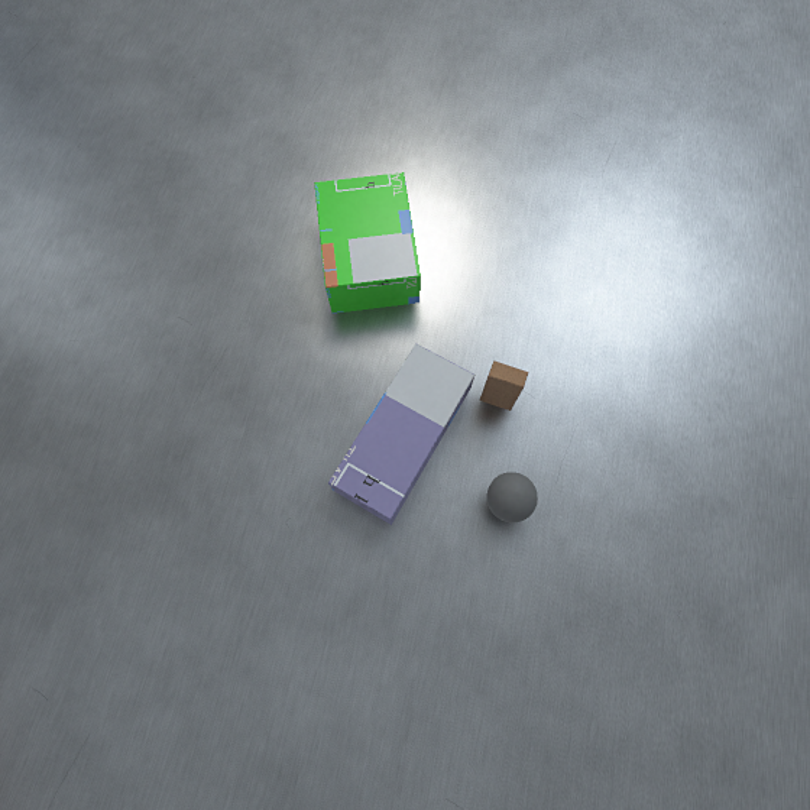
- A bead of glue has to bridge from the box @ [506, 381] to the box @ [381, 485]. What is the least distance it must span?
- 1.0 cm
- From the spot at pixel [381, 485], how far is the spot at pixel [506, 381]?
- 12.6 cm
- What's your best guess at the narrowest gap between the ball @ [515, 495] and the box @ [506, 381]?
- 5.8 cm
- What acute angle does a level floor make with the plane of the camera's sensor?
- 18 deg
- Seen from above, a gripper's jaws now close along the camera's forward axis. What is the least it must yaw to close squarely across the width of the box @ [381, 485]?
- 60 deg
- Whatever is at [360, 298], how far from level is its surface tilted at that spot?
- 90 deg
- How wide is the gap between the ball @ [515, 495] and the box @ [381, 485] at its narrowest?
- 5.3 cm
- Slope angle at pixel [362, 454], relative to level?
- 0 deg
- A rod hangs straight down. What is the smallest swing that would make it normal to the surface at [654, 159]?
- 0 deg
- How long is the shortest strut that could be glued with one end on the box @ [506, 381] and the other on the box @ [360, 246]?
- 9.9 cm
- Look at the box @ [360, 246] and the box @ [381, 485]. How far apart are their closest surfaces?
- 5.5 cm
